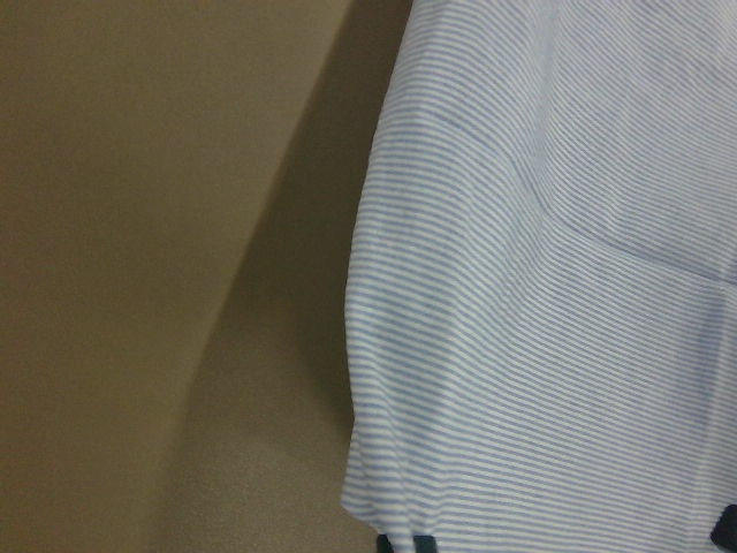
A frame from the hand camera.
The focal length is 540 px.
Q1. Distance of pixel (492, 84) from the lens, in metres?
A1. around 0.195 metres

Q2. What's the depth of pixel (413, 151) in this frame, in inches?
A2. around 7.1 inches

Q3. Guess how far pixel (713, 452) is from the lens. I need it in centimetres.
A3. around 26.5 centimetres

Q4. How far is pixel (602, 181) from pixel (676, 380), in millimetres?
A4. around 104 millimetres

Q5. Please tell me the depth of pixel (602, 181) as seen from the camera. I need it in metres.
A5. around 0.240 metres

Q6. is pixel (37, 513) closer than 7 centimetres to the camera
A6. no

